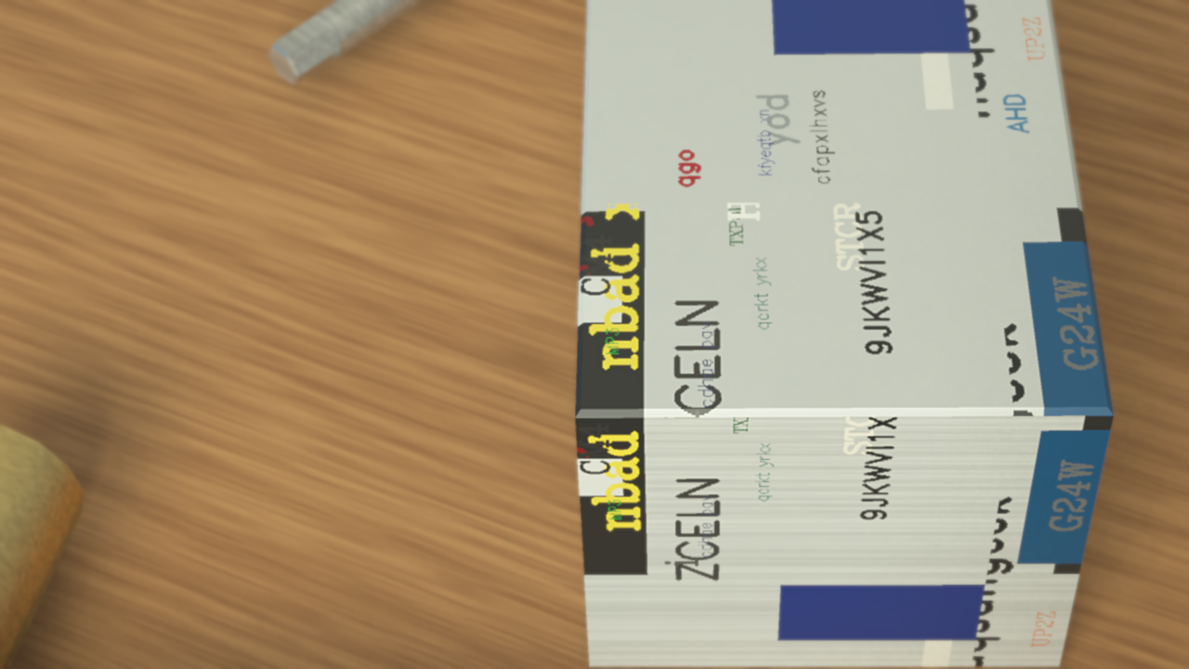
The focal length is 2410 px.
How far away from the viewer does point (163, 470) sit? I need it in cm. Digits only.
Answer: 38.1
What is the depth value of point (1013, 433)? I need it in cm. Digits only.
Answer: 30.9
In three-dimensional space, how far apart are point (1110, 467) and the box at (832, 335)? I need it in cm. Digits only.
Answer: 8.1
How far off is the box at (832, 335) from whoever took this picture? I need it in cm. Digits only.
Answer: 31.5
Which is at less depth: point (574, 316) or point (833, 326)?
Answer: point (833, 326)
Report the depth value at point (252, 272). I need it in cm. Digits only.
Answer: 40.7
